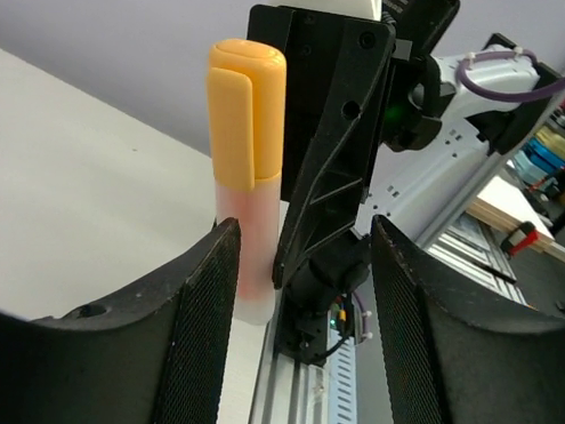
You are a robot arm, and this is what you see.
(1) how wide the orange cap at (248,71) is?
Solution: ~0.022 m
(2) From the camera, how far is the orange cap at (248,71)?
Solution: ~0.122 m
